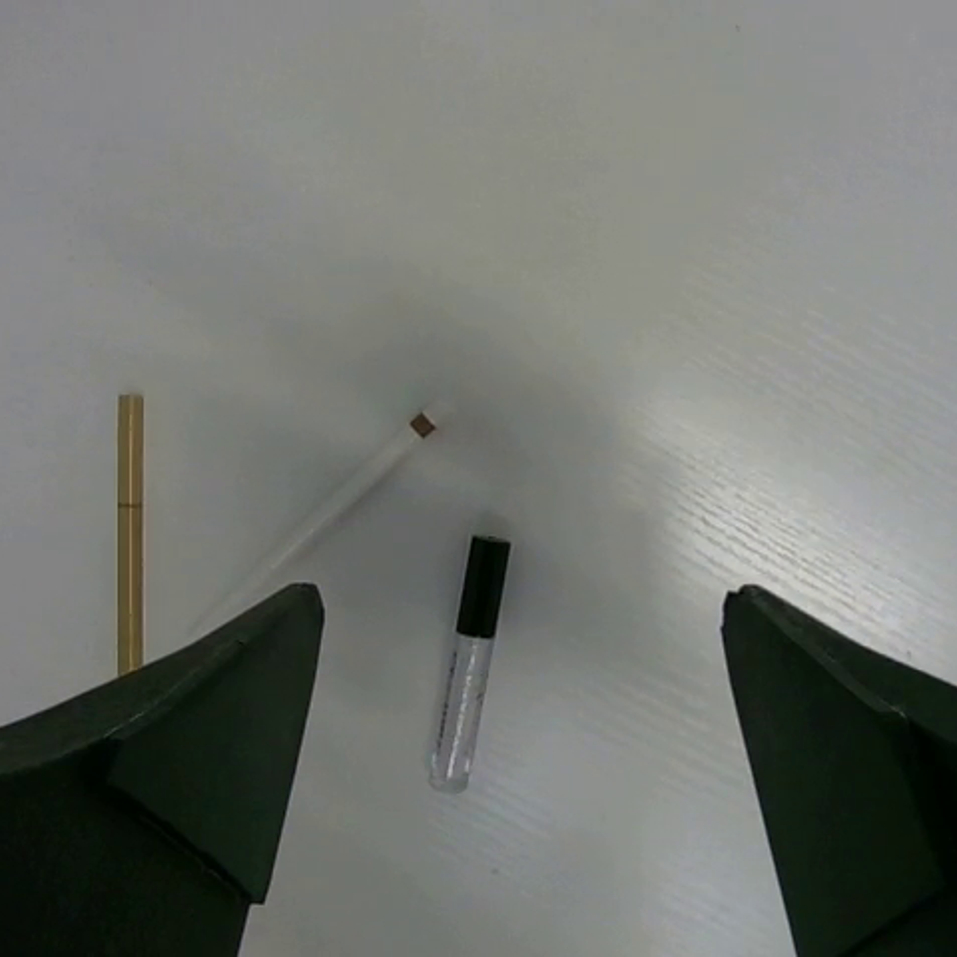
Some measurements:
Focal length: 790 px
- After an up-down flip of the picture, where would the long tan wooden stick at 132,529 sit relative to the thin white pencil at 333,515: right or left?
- Left.
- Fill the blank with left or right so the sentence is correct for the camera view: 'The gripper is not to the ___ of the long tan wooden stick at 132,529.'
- Left.
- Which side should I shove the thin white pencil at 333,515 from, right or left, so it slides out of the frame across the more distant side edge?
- Left.
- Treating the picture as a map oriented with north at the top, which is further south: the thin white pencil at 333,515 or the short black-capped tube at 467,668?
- The short black-capped tube.
